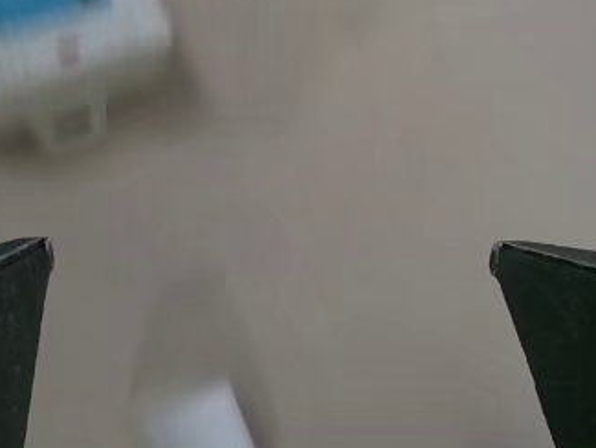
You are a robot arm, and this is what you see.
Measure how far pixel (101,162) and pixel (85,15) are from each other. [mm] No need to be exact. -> 41 mm or so.
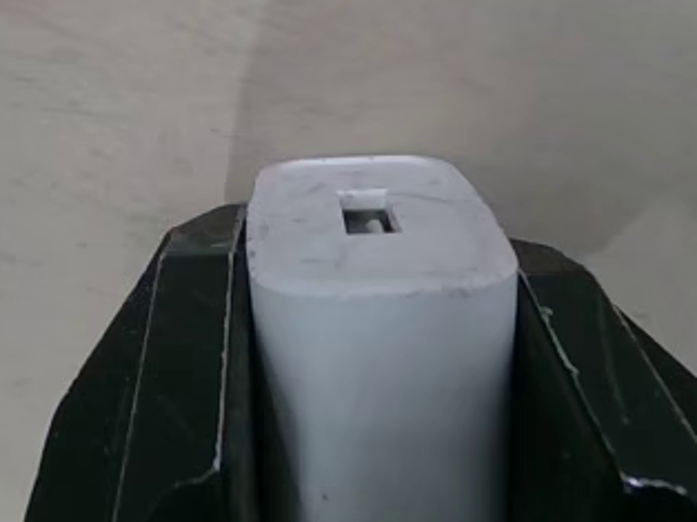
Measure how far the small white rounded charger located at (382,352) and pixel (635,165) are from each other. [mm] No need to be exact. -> 44 mm or so.
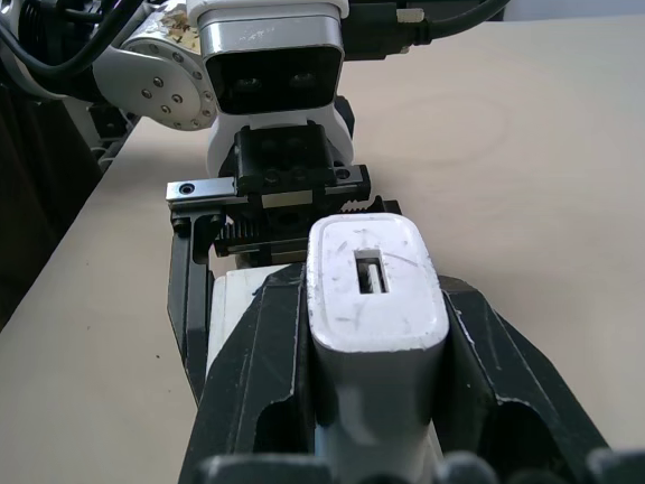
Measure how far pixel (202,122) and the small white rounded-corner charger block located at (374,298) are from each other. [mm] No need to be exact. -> 209 mm or so.
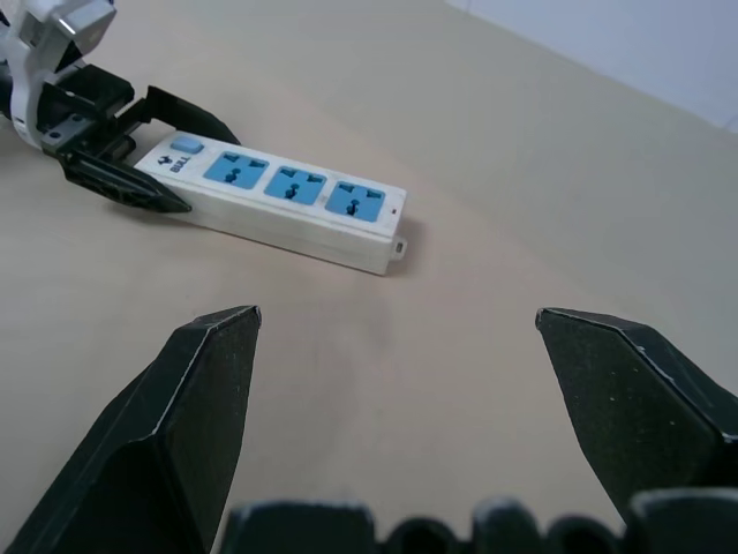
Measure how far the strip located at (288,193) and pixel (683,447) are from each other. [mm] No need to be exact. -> 264 mm or so.
